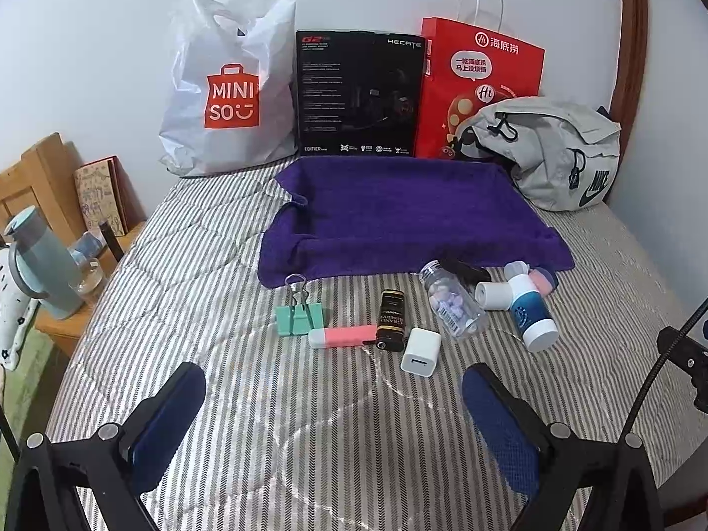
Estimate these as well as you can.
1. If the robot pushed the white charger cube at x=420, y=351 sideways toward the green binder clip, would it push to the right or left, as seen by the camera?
left
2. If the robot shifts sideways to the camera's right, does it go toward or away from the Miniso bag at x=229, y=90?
away from
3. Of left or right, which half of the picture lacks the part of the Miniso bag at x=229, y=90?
right
